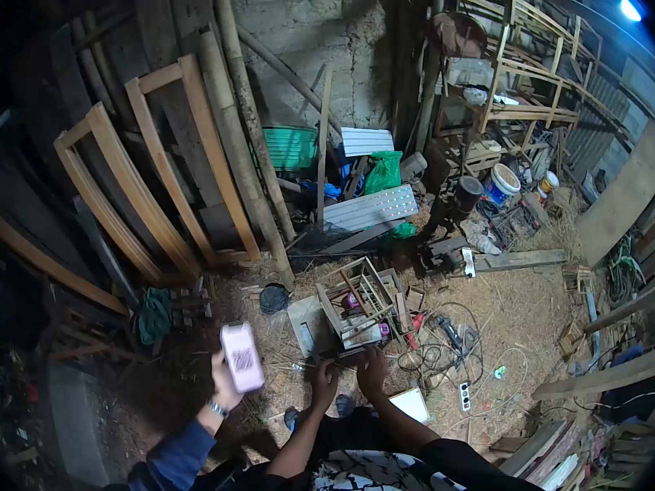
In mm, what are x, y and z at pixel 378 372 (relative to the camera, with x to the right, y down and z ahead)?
(129, 322, 570)

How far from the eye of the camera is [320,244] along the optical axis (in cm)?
162.3

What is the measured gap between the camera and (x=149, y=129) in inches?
38.14

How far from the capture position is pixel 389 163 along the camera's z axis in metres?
1.682

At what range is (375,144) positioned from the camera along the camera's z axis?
1.756m

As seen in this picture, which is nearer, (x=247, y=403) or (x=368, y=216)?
(x=247, y=403)

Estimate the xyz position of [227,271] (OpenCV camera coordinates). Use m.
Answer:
(-0.902, 0.234, 2.142)

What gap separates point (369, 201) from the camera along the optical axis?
168.7 cm

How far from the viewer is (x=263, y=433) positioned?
1.126 m

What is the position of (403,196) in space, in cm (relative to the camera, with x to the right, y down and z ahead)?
(52.6, -33.8, 167.6)

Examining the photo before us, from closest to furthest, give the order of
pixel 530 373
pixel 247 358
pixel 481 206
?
pixel 247 358
pixel 530 373
pixel 481 206

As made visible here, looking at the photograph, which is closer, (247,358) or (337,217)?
(247,358)

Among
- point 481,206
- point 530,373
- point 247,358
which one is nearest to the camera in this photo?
point 247,358

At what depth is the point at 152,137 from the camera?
1.000m

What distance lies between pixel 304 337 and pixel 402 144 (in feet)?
5.540

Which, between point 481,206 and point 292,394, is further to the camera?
point 481,206

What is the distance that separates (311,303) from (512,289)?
1545 millimetres

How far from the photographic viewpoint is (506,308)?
57.66 inches

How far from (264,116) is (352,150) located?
0.722 m

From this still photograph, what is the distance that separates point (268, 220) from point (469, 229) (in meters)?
1.464

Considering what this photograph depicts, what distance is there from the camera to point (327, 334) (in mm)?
1467

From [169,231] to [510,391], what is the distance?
2.565 metres

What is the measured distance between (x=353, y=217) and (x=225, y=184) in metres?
0.858
